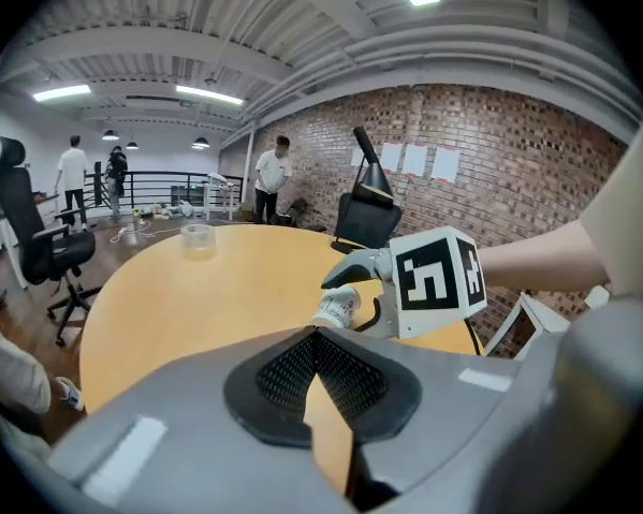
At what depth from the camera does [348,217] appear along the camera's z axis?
1339mm

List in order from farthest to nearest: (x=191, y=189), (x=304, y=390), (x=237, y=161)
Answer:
(x=237, y=161), (x=191, y=189), (x=304, y=390)

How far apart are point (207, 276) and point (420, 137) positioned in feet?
6.39

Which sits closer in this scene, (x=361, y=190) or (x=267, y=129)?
(x=361, y=190)

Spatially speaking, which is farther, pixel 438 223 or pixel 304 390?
pixel 438 223

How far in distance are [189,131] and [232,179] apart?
2236 millimetres

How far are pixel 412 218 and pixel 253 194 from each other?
376.4 cm

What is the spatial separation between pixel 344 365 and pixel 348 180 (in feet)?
6.94

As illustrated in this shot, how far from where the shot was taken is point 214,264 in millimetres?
383

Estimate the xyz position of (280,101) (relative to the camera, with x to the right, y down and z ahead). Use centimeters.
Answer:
(-79.5, -314.1, 240.4)

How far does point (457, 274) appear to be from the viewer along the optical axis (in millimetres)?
109

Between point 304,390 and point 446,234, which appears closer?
point 304,390

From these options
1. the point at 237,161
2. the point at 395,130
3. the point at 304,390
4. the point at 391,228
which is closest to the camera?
the point at 304,390

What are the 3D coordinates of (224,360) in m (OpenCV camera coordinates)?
(-0.046, 0.051, 0.064)

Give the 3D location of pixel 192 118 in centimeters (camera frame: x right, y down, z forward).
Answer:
(-368.0, -397.4, 292.1)

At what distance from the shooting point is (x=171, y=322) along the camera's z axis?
19.7 cm

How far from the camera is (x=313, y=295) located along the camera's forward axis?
376 mm

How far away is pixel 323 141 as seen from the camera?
2.09m

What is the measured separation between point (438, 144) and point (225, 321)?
1.92 metres

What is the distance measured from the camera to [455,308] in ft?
0.34

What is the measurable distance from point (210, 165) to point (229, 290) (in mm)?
6037

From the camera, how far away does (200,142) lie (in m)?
3.52

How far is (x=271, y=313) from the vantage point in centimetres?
29.0
